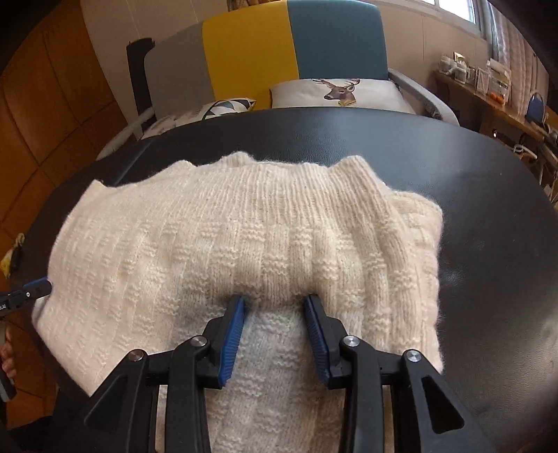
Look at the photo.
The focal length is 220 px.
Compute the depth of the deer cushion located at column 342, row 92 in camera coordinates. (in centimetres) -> 51.1
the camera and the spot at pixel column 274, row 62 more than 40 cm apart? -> yes
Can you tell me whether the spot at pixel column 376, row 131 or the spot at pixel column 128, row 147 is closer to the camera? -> spot at pixel column 376, row 131
